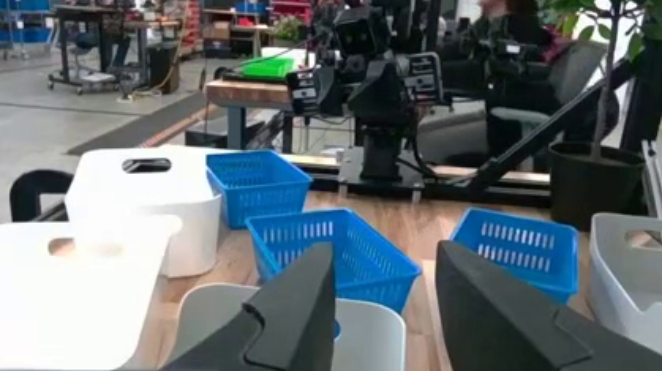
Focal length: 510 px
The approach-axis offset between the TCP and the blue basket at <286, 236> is 0.37 m.
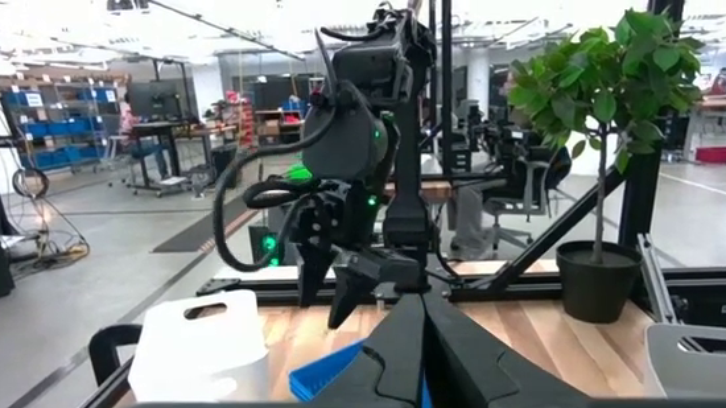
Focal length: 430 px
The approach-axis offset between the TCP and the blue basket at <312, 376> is 0.28 m.
